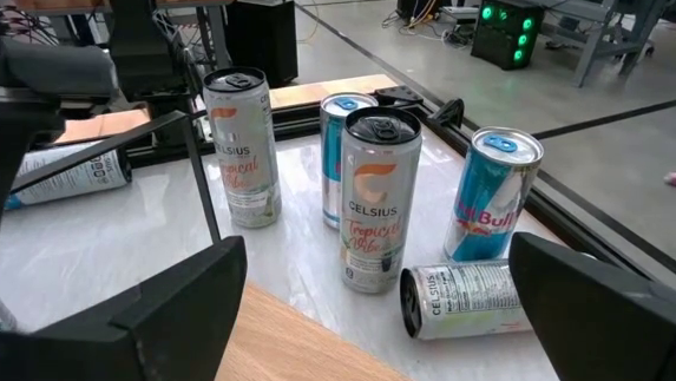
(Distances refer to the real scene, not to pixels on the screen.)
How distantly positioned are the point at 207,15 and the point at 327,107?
1.48m

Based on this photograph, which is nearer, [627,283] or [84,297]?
[627,283]

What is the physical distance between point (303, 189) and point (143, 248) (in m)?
0.18

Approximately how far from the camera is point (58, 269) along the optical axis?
1.175 feet

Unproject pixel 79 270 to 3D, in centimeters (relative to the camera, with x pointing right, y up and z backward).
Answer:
(-24.4, -7.6, -35.7)

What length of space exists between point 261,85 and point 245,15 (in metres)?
2.33

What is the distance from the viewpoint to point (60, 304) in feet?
1.07

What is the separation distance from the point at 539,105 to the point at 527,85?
35.6cm

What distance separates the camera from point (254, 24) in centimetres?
238.0

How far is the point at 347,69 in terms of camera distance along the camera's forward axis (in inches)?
117.22

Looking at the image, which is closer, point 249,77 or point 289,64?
point 249,77

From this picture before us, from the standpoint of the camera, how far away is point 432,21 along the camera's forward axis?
4021mm

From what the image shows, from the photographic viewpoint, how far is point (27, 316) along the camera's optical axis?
0.32 metres

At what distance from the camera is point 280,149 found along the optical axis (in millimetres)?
535

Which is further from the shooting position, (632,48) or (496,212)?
(632,48)

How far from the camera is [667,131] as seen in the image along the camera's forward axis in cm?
228.9

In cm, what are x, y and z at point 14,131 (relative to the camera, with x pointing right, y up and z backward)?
(-11.0, 2.0, -12.8)

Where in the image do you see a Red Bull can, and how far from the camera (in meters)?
(492,195), 0.289 meters
